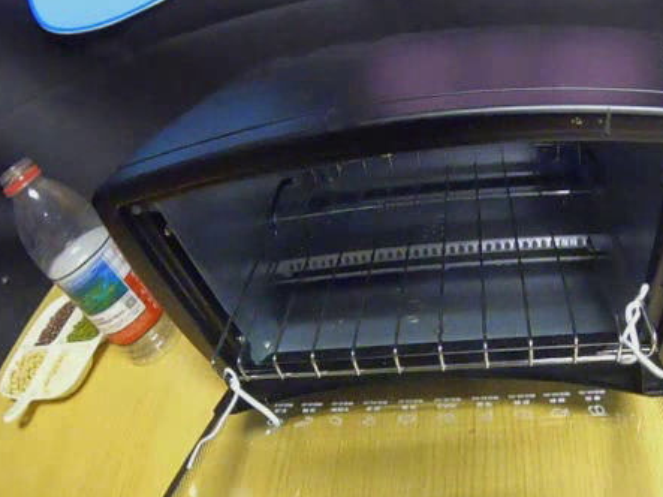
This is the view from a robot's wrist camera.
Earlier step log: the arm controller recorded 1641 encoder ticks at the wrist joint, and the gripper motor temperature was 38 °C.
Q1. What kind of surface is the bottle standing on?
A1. It is standing on a light yellowish surface with a wood-grain look.

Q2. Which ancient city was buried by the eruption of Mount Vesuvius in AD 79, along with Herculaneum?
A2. Pompeii was buried by that eruption along with Herculaneum.

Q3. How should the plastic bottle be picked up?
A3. Grip it gently around the middle and keep it upright, so the thin plastic isn't crushed.

Q4. Using depth, how far is the spot at pixel 47,357 from pixel 114,135 (mm)?
A4. 391 millimetres

Q5. Pixel 588,361 closer than 400 millimetres to the lens? True or false?
A5. True

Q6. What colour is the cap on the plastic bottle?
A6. The bottle's cap is red.

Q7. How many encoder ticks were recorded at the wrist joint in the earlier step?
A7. The wrist joint recorded 1641 encoder ticks.

Q8. Okay, how far behind pixel 57,427 does pixel 114,135 sit (mm)?
A8. 313 millimetres

Q9. Which is nearer to us in this shot, the spot at pixel 47,357 or pixel 416,136?
A9. Pixel 416,136

